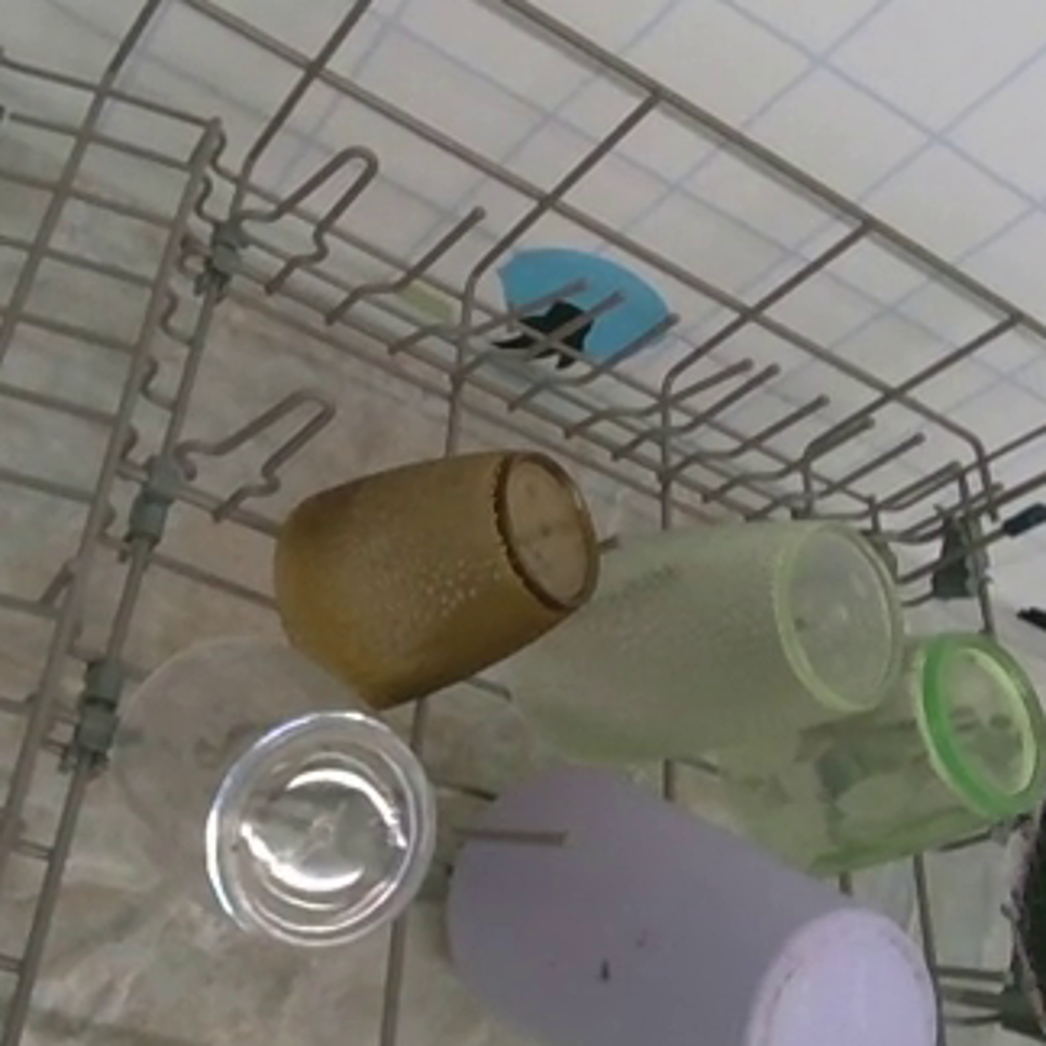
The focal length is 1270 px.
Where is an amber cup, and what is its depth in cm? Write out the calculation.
Pixel: (427, 569)
Endpoints: (287, 622), (590, 520)
Size in pixels = sqrt((590 - 287)**2 + (622 - 520)**2) = 320 px
True size ~ 9.7 cm
Depth = focal length * true size / size in pixels = 1270 * 9.7 / 320 = 38.5 cm
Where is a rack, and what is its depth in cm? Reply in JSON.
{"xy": [111, 279], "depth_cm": 49.1}
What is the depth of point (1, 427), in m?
0.436
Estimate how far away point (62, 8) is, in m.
0.507
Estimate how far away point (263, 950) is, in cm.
39.4
